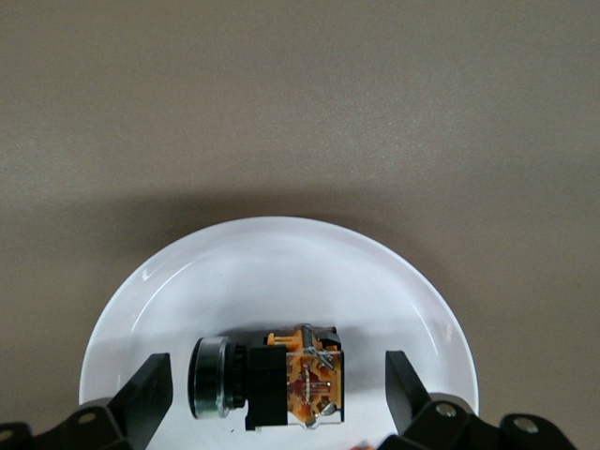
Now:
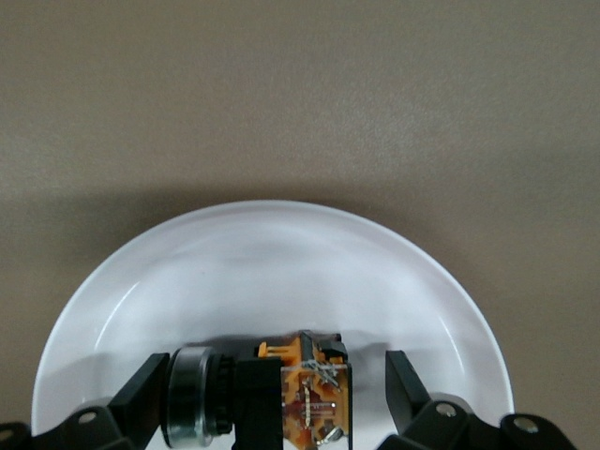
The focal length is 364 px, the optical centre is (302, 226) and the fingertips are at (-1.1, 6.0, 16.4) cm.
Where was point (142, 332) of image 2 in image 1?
[170, 323]
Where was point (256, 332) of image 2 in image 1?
[265, 324]
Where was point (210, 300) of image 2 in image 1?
[227, 297]
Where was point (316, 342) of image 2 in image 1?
[315, 334]
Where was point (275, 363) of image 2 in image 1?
[281, 350]
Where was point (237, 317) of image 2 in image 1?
[249, 311]
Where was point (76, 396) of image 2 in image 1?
[115, 371]
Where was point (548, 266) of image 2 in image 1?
[513, 271]
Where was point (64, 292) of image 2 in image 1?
[103, 290]
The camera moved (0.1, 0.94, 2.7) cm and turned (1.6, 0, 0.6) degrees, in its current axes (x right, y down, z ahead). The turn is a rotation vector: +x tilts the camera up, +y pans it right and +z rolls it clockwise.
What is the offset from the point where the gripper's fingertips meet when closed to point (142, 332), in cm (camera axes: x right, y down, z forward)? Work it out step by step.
In image 1: (170, 323)
Lens distortion: small
Without the rotation = (170, 323) rotated by (-1.6, 0, -0.6) degrees = (170, 335)
Parallax in x = 170 - 142 = 28 px
Pixels from centre = 170 - 302 = -132 px
Depth = (focal length * move right - pixels from centre * move ahead) / parallax = (364 * 0.1 - (-132) * 2.7) / 28 = (36.4 - (-356.4)) / 28 = 392.8 / 28 = 14.0 cm
Right of the camera = (x - centre x) * depth / focal length = (142 - 302) * 14.0 / 364 = -6.2 cm
Down from the camera = (y - centre y) * depth / focal length = (332 - 226) * 14.0 / 364 = 4.1 cm
Offset = (right, down, depth) - fingertips = (-6.2, 4.1, 14.0) - (-1.1, 6.0, 16.4) = (-5.1, -1.9, -2.4) cm
If I closed now, would that point be between the fingertips? no
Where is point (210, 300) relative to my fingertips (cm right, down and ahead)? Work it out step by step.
In image 1: (227, 297)
Lens distortion: small
Without the rotation = (227, 297) rotated by (-1.6, 0, -0.6) degrees = (227, 308)
Parallax in x = 227 - 210 = 17 px
Pixels from centre = 227 - 302 = -75 px
Depth = (focal length * move right - pixels from centre * move ahead) / parallax = (364 * 0.1 - (-75) * 2.7) / 17 = (36.4 - (-202.5)) / 17 = 238.9 / 17 = 14.1 cm
Right of the camera = (x - centre x) * depth / focal length = (210 - 302) * 14.1 / 364 = -3.6 cm
Down from the camera = (y - centre y) * depth / focal length = (300 - 226) * 14.1 / 364 = 2.9 cm
Offset = (right, down, depth) - fingertips = (-3.6, 2.9, 14.1) - (-1.1, 6.0, 16.4) = (-2.5, -3.1, -2.3) cm
If I closed now, would that point be between the fingertips? no
